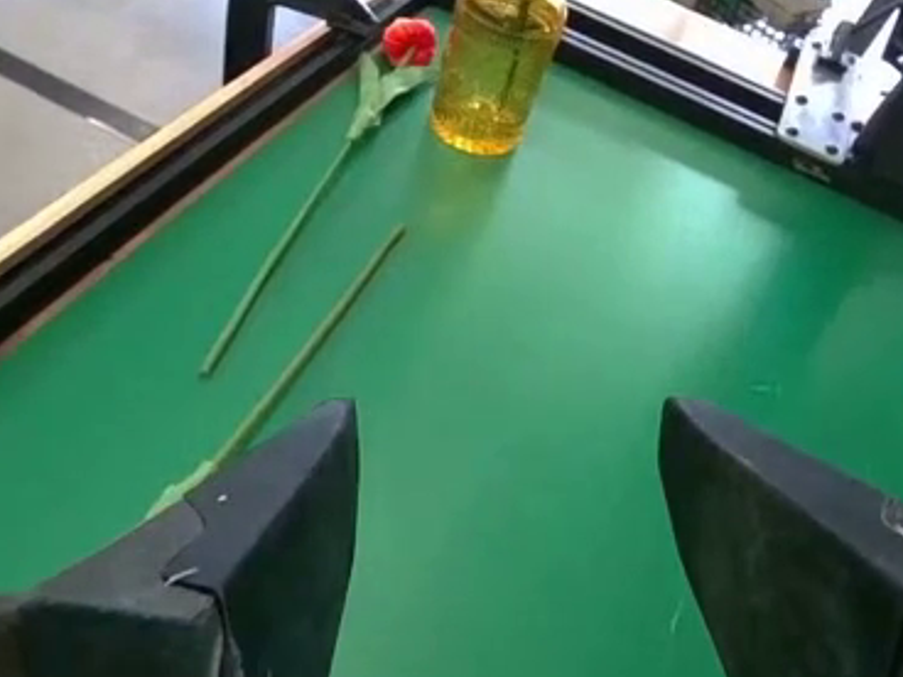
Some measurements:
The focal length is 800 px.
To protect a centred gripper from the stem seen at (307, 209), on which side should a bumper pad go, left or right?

left

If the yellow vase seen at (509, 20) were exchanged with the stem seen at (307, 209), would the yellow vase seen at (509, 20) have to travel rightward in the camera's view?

no

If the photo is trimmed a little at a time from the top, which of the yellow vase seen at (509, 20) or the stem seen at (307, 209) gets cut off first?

the yellow vase

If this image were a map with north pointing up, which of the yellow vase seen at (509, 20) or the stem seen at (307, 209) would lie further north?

the yellow vase

